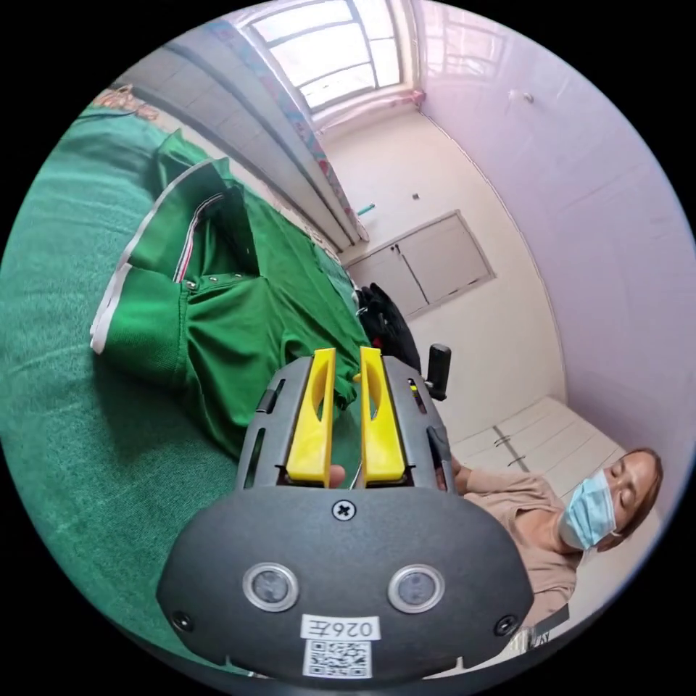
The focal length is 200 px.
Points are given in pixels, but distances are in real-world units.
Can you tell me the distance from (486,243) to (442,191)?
1.513 metres

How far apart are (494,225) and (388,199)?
8.001 feet

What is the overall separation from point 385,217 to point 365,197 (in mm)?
699

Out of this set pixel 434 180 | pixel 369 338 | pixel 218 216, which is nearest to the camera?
pixel 218 216

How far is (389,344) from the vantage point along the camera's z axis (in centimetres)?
158.7

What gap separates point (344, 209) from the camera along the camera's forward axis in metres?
2.736

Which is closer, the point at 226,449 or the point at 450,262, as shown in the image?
the point at 226,449

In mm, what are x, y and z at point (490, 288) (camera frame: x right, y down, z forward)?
(2976, -1442, 3633)

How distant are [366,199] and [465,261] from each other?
2567 millimetres

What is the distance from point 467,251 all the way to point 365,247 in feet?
7.315

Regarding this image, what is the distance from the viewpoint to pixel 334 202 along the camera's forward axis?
2486mm

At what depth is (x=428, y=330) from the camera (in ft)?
13.567

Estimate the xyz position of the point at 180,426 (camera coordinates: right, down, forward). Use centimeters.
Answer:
(-26.3, 10.9, 23.8)

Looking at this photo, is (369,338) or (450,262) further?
(450,262)

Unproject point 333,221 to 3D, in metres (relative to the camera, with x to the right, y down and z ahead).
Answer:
(-0.289, -2.224, 2.958)

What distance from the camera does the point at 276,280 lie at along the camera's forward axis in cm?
70.9

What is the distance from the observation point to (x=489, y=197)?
3.169 m

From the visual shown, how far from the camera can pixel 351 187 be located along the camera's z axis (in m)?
3.788

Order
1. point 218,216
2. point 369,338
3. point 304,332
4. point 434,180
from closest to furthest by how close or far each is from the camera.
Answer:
point 218,216
point 304,332
point 369,338
point 434,180

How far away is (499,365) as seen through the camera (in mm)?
3848

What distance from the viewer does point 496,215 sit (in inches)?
127.32

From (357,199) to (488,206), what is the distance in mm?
3028

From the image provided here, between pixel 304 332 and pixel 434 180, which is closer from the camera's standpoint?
pixel 304 332
